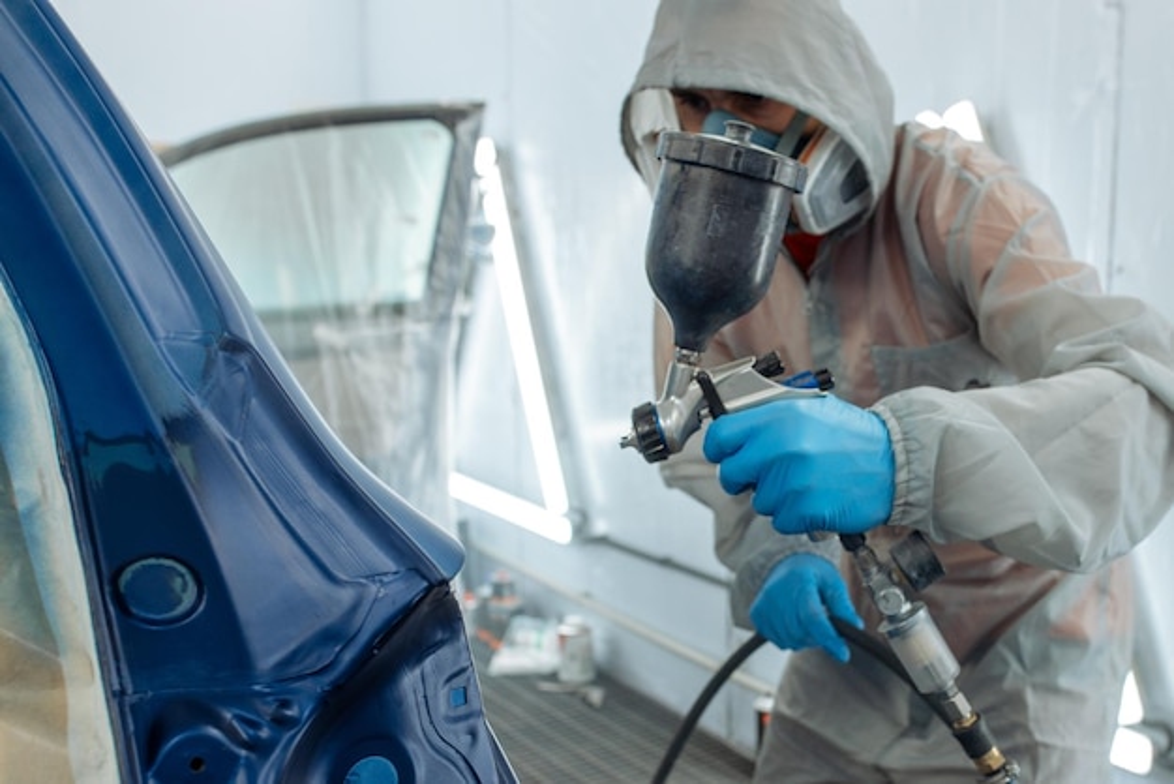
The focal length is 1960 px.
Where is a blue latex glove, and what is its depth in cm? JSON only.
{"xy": [807, 464], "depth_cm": 125.4}
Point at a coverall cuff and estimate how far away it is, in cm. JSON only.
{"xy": [906, 471], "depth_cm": 127.6}
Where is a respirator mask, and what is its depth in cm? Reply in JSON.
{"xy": [822, 171], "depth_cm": 150.3}
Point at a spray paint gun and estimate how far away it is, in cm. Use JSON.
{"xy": [715, 278], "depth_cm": 128.6}
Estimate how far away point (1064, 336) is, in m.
1.389
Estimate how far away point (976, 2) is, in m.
2.009
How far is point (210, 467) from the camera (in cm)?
100.3
